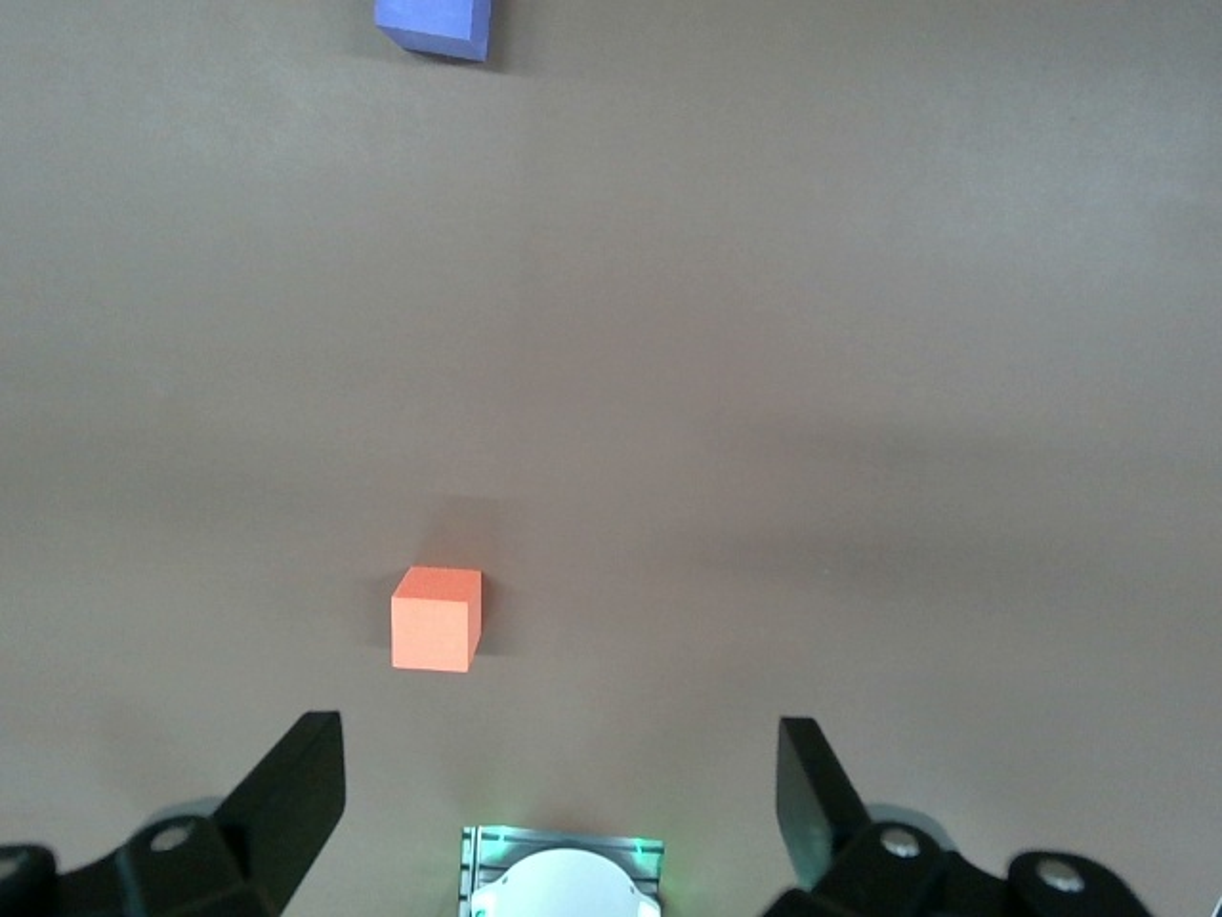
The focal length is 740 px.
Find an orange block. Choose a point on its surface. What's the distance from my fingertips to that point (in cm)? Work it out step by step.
Where the fingertips would meet: at (567, 730), depth ≈ 16.4 cm
Orange block: at (440, 600), depth ≈ 58.1 cm
Ahead = object depth − fingertip depth = 58.1 − 16.4 = 41.7 cm
Right of the fingertips ≈ -12.7 cm
Down from the fingertips ≈ 5.0 cm
Total distance = √(ahead² + right² + down²) = √(41.7² + (-12.7)² + 5.0²) = 43.9 cm
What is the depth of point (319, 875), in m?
0.733
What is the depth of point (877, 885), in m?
0.095
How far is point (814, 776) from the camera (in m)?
0.123
